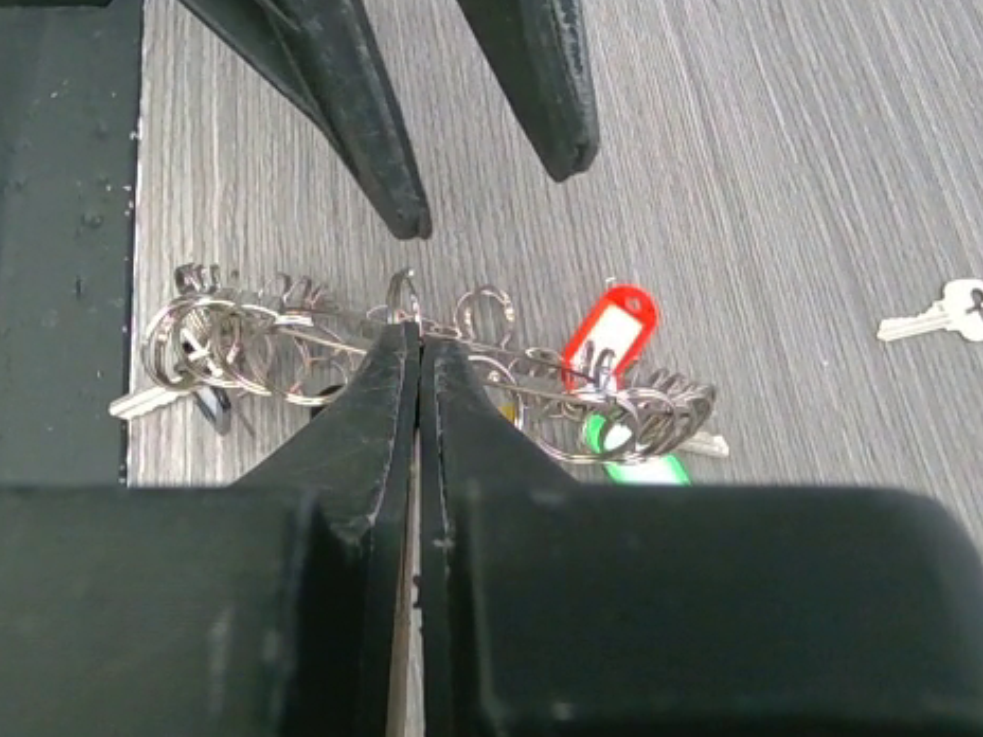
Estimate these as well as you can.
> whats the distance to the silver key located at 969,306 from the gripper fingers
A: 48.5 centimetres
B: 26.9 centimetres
B
